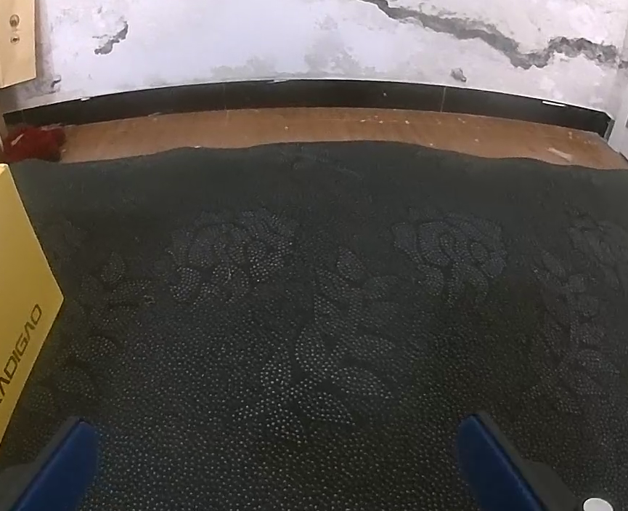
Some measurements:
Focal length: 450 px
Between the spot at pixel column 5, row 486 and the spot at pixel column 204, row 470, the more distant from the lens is the spot at pixel column 204, row 470.
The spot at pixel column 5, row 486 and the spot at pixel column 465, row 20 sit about 168 cm from each other.
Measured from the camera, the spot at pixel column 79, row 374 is 22 cm away.
